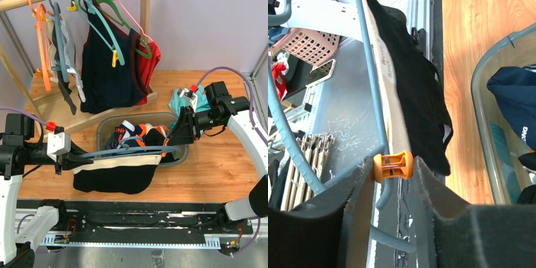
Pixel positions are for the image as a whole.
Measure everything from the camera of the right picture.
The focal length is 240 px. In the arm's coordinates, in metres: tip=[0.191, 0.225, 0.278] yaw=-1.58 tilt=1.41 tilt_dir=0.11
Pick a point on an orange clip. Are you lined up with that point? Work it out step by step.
Orange clip: pixel (393, 166)
Going straight down, the gripper lands at: (394, 164)
Error right in the image ≈ 0.006 m
Error up in the image ≈ -0.006 m
Image right, in the arm's axes = (cos(yaw), sin(yaw)) = (cos(-1.58), sin(-1.58)) = (-0.009, -1.000)
Image up, in the arm's axes = (-sin(yaw), cos(yaw)) = (1.000, -0.009)
Move = error right × image right + error up × image up = 0.006 × (-0.009, -1.000) + (-0.006) × (1.000, -0.009) = (-0.006, -0.006) m
Goal = tip + move = (0.191, 0.225) + (-0.006, -0.006) = (0.185, 0.219) m
Distance to move = √((-0.006)² + (-0.006)²) = 0.008 m
Lined up (within 0.02 m)? 0.008 < 0.02, so yes
